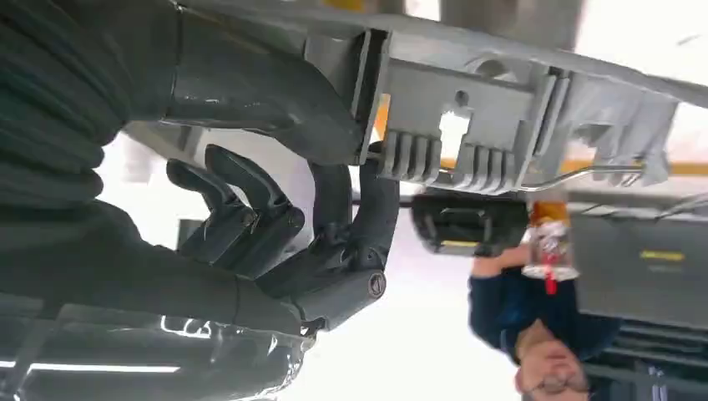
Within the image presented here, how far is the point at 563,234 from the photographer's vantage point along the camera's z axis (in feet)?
2.17

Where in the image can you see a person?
(518, 327)
